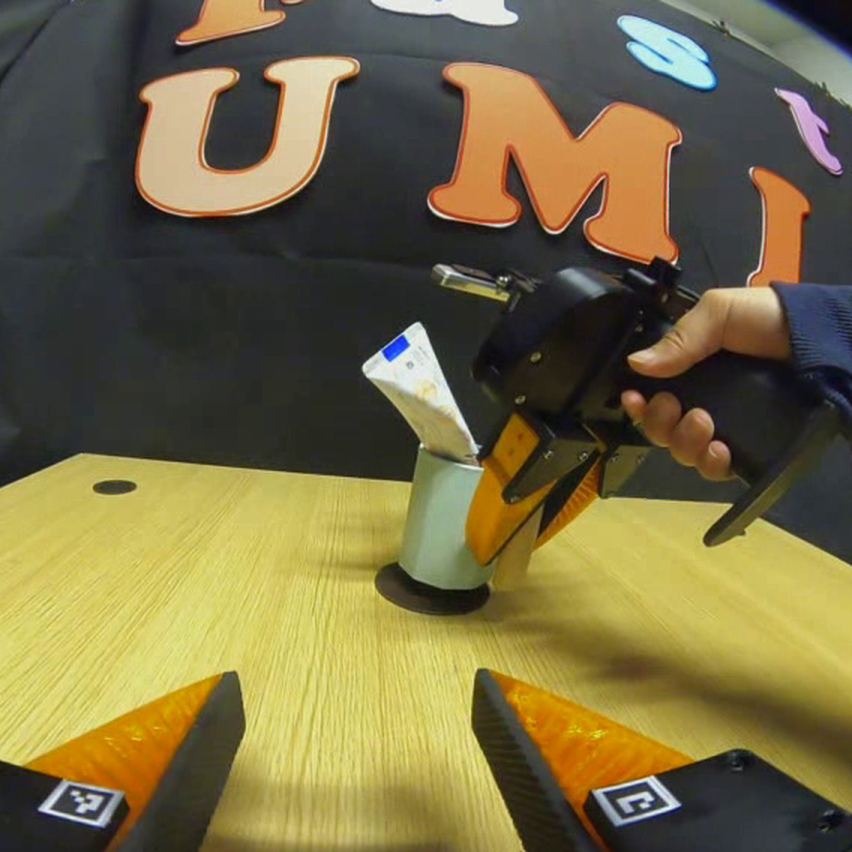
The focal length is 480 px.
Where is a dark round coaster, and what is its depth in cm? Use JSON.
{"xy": [431, 594], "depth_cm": 38.3}
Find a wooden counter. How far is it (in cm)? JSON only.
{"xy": [239, 614], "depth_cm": 33.1}
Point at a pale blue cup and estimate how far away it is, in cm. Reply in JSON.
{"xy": [438, 530], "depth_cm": 34.7}
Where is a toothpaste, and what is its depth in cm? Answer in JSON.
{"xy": [419, 392], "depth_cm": 30.2}
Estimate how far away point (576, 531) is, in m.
0.556
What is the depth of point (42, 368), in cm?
63.1
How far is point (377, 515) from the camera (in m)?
0.565
